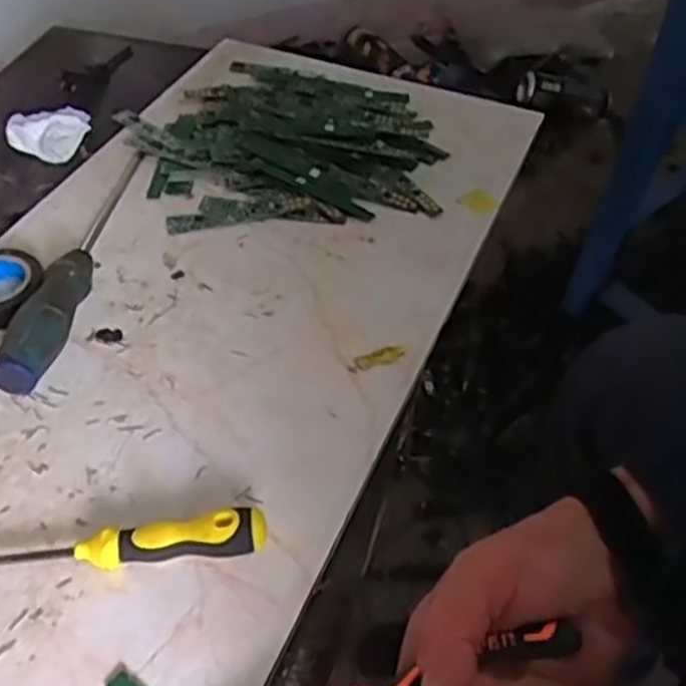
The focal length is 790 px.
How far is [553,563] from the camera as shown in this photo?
0.308 m

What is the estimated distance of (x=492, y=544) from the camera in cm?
31.1

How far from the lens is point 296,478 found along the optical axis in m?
0.413

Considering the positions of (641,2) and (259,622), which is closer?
(259,622)

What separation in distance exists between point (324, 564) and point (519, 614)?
0.113m

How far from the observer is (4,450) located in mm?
423

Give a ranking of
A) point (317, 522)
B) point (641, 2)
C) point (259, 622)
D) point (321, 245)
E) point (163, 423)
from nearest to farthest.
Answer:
point (259, 622) → point (317, 522) → point (163, 423) → point (321, 245) → point (641, 2)

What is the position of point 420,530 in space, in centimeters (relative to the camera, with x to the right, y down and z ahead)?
(8.4, 20.2, 85.5)

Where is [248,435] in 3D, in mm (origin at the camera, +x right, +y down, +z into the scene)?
(-51, 50, 432)

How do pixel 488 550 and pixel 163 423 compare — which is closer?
pixel 488 550

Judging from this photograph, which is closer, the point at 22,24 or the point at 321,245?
the point at 321,245

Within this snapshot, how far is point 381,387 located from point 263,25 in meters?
1.042

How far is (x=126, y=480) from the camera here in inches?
16.20

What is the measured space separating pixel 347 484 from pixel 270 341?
108mm

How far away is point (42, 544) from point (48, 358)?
4.14 inches

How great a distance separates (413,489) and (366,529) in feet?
1.639

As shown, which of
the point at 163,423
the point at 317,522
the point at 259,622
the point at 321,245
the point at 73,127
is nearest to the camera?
the point at 259,622

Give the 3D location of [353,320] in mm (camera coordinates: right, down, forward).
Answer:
(7, -14, 490)

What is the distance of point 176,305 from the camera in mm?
498

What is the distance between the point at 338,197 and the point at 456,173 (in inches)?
3.60

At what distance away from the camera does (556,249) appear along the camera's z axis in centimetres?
108.5

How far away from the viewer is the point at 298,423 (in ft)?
1.438

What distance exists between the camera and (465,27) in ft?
4.185
